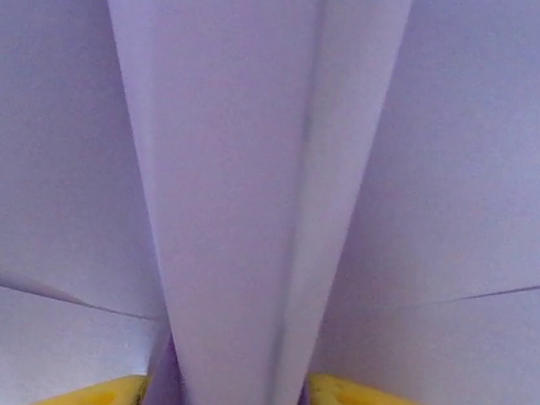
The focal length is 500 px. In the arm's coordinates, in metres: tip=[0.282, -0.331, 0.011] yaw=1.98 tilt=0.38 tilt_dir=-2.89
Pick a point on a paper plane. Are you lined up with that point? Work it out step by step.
Paper plane: pixel (231, 224)
Going straight down, the gripper lands at: (224, 367)
Error right in the picture ≈ 0.000 m
Error up in the picture ≈ 0.030 m
Picture right, in the arm's axes = (cos(yaw), sin(yaw)) = (cos(1.98), sin(1.98)) = (-0.398, 0.917)
Picture up, in the arm's axes = (-sin(yaw), cos(yaw)) = (-0.917, -0.398)
Move = error right × picture right + error up × picture up = 0.000 × (-0.398, 0.917) + 0.030 × (-0.917, -0.398) = (-0.028, -0.012) m
New position = tip + move = (0.282, -0.331) + (-0.028, -0.012) = (0.254, -0.343) m
Distance to move = √((-0.028)² + (-0.012)²) = 0.030 m
Lined up (within 0.02 m)? 0.030 ≥ 0.02, so no
